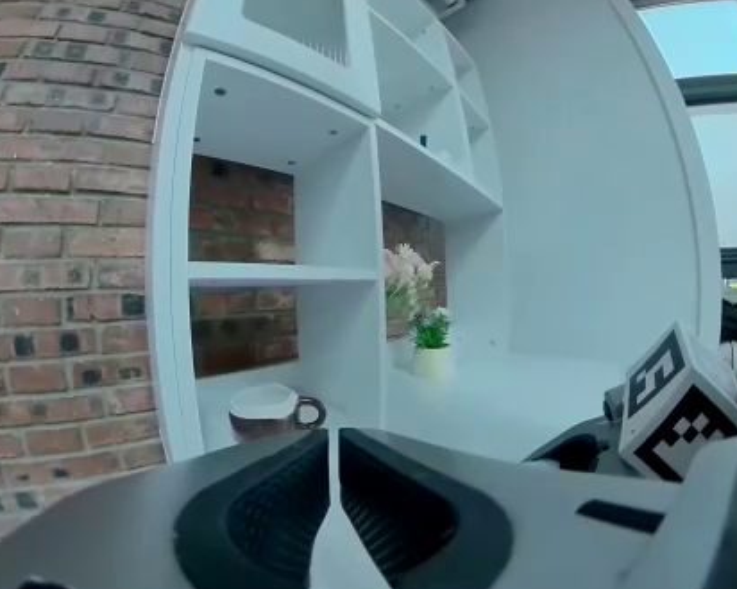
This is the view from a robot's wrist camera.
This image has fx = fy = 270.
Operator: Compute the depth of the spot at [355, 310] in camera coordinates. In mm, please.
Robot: Approximately 424 mm.
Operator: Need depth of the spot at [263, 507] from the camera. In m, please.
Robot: Approximately 0.062 m.
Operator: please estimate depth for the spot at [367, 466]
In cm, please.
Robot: Approximately 8.6 cm.
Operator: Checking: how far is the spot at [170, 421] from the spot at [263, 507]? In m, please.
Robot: Approximately 0.200 m.
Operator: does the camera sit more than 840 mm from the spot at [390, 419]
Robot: No.
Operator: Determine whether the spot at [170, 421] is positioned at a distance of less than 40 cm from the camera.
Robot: Yes.
